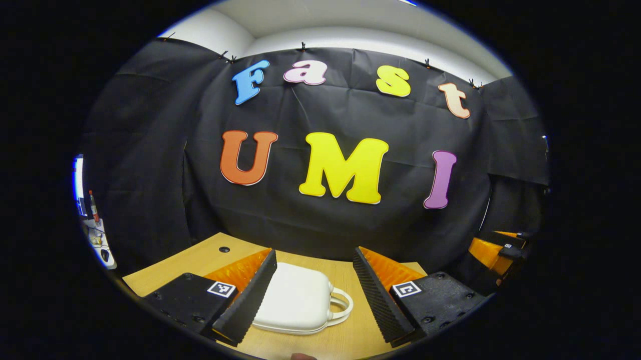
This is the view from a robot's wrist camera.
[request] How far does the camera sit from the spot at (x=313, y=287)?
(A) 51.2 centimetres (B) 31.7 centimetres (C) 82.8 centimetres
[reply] B
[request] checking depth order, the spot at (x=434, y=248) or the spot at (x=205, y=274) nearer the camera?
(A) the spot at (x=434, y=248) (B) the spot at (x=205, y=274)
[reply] B
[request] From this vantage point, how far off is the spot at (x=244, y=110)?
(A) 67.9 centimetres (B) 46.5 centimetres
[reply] A
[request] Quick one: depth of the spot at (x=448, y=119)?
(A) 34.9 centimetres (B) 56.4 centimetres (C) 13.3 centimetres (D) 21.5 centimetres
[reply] B
